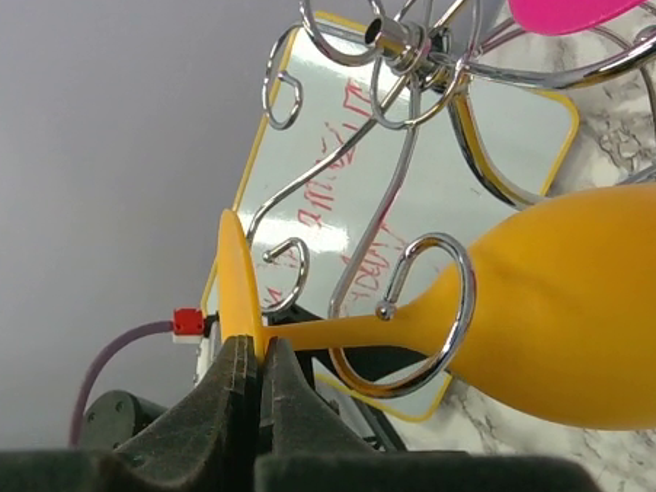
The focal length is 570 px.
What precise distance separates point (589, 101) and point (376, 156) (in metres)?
0.20

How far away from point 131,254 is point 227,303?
57.8 cm

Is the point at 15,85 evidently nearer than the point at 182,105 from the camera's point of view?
Yes

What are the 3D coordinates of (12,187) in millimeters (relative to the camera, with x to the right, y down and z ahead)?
(-359, -68, 625)

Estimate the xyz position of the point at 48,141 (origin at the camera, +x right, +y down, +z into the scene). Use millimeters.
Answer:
(-314, -117, 622)

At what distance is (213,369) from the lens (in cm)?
11.2

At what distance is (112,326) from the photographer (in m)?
0.73

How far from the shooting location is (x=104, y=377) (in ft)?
2.50

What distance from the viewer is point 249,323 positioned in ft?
0.47

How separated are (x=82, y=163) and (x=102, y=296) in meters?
0.17

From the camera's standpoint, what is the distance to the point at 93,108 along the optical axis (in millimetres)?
627

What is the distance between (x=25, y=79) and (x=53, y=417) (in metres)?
0.45

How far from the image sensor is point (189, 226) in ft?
2.36

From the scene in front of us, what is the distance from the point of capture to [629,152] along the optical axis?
50.2cm

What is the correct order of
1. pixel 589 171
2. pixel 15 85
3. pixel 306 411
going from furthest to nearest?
1. pixel 15 85
2. pixel 589 171
3. pixel 306 411

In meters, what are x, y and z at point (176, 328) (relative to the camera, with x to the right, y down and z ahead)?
(-0.090, 0.049, 0.331)

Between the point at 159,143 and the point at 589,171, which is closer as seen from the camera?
the point at 589,171

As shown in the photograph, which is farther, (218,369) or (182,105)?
(182,105)

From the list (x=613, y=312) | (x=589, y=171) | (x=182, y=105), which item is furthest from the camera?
(x=182, y=105)

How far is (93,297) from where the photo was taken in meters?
0.71

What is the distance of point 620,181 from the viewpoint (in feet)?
1.64

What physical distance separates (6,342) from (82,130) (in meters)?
0.29

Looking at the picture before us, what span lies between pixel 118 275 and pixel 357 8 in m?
0.44
